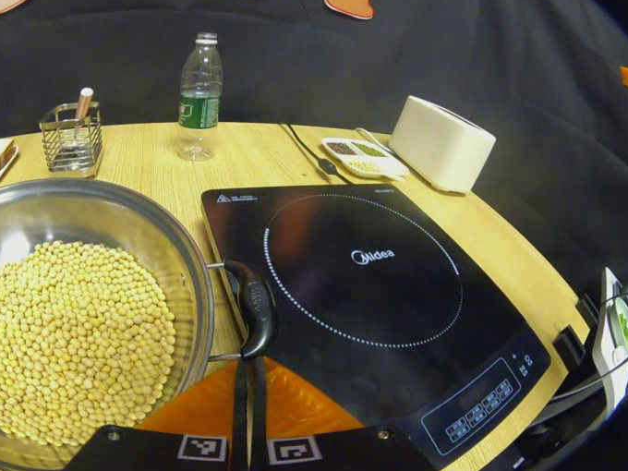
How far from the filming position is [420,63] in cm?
61.8

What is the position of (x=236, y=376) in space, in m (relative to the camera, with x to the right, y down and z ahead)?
(-0.031, 0.072, 0.115)

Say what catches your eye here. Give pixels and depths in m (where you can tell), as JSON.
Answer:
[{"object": "bean-filled pot", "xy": [44, 320], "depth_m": 0.142}, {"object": "induction cooktop", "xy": [372, 306], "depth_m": 0.221}, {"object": "water bottle", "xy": [200, 98]}]

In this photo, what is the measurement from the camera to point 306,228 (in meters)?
0.272

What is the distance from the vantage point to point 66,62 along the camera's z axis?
35.9 cm

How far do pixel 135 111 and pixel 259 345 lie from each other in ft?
2.212

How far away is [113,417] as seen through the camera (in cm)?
11.7

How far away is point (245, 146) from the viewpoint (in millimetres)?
504

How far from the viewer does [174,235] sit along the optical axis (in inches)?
7.62

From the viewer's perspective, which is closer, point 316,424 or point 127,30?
point 316,424

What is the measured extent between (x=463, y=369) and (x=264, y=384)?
0.556ft

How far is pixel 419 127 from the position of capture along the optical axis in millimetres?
555

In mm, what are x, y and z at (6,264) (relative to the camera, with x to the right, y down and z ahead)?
(-263, 35, 150)

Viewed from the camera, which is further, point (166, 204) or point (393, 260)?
point (166, 204)

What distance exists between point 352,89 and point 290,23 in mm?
240

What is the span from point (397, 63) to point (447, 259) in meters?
0.609

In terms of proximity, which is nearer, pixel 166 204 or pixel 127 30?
pixel 166 204

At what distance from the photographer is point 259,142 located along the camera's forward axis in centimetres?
53.3
